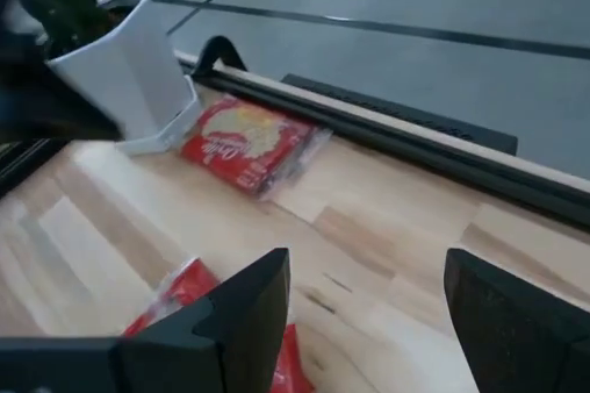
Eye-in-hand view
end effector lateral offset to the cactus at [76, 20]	27.3 centimetres left
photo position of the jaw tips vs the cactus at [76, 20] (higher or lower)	lower
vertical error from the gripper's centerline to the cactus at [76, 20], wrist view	9.4 centimetres up
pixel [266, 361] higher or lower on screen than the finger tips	lower
